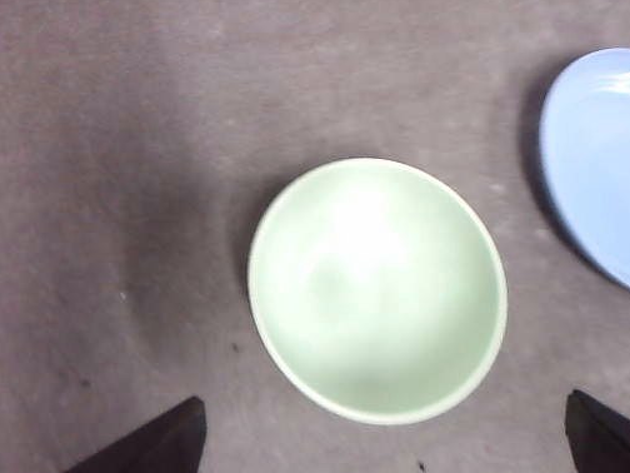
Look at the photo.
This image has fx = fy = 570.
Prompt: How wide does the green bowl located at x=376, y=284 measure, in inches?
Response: 5.5 inches

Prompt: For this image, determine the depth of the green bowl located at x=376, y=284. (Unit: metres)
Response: 0.341 metres

